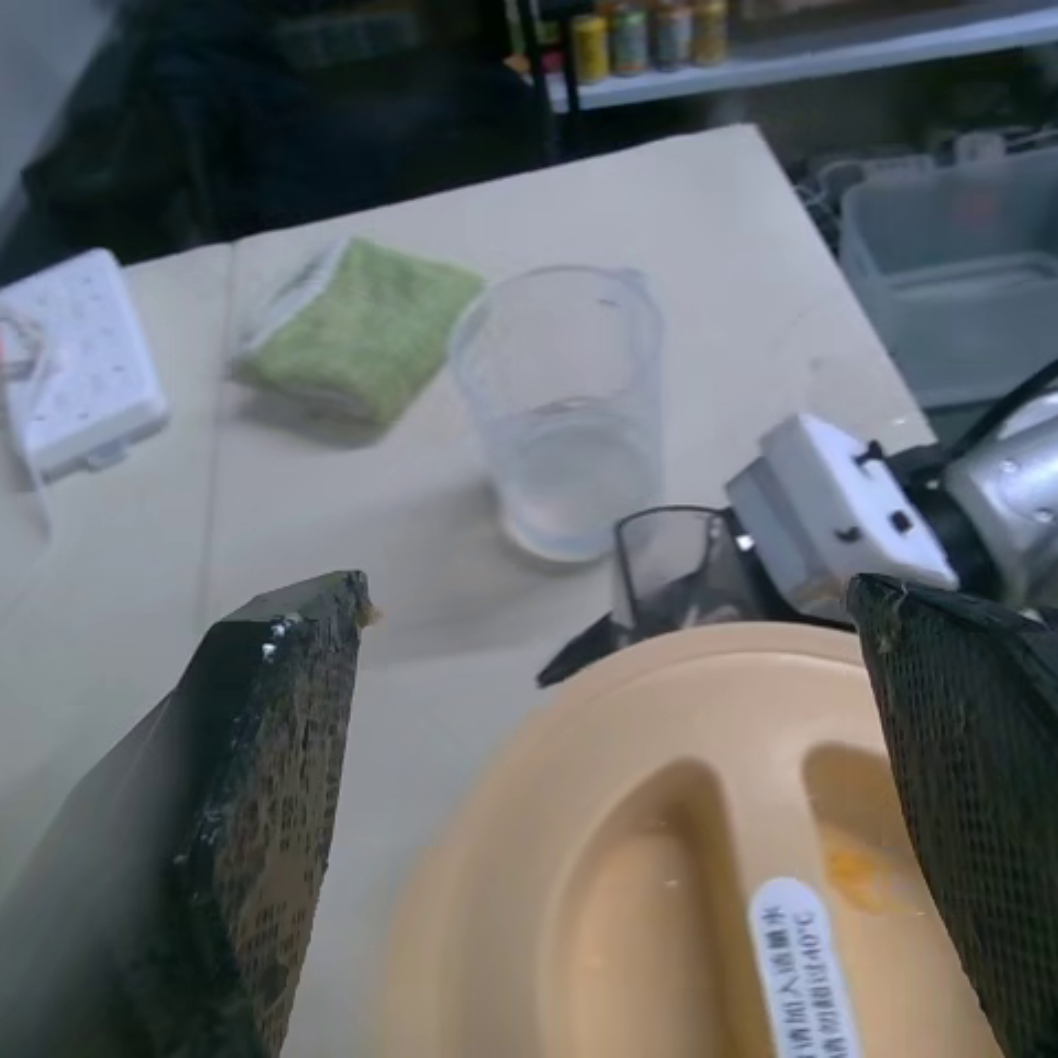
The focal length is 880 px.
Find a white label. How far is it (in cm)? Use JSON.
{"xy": [810, 1008], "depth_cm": 11.8}
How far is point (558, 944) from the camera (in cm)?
13.6
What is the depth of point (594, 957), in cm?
13.8
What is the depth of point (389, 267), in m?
0.543
